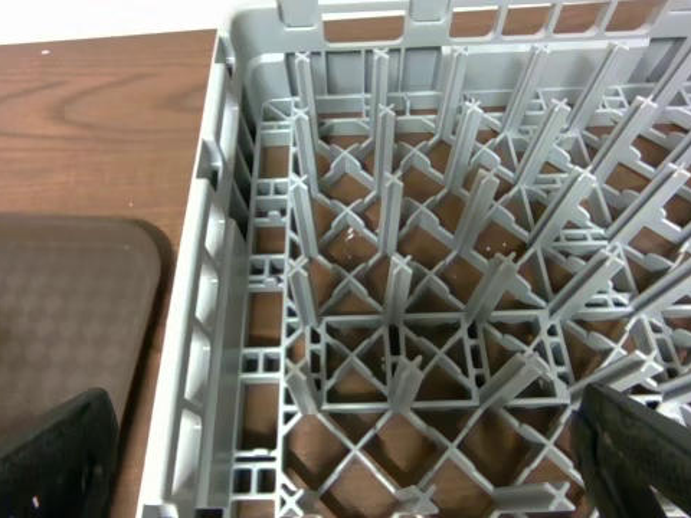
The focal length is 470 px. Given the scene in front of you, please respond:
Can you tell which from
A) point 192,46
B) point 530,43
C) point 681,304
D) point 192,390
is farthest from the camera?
point 192,46

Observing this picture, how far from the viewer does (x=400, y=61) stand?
1.223 feet

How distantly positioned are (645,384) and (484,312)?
101 mm

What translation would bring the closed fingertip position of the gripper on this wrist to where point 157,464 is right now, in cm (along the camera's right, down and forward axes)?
(-7.3, 4.7, 8.9)

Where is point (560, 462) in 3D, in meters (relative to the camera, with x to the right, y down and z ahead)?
(0.119, 0.113, 0.259)

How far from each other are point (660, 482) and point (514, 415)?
0.724ft

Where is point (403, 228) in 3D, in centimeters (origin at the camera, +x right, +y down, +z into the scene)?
(4.2, -2.3, 34.3)

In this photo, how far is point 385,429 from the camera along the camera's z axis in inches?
10.99

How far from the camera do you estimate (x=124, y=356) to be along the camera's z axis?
0.31m

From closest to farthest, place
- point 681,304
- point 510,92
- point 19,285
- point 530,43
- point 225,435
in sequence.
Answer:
1. point 225,435
2. point 681,304
3. point 19,285
4. point 530,43
5. point 510,92

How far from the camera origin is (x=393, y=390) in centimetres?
26.8

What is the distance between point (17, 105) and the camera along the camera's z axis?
42.8 centimetres

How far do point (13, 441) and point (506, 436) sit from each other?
264 mm

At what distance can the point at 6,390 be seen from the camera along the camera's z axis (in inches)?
11.73

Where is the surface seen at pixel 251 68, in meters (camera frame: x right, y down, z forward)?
(-0.073, -0.147, 0.358)

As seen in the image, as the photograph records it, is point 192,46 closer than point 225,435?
No

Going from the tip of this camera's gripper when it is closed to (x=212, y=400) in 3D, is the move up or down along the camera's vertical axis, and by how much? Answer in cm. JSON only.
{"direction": "down", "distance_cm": 3.9}

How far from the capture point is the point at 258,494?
0.26 metres

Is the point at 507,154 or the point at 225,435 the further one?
the point at 507,154

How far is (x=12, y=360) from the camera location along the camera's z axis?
0.31 metres

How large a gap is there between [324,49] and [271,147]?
0.287 ft

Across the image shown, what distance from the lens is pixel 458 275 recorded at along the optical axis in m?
0.33

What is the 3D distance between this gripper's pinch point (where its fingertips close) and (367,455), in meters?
0.19

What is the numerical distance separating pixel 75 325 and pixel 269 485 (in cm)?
17.6

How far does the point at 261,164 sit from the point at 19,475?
1.059 feet

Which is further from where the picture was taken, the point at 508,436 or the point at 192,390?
the point at 508,436

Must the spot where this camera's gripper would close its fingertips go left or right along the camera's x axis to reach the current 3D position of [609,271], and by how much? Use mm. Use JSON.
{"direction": "right", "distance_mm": 139}
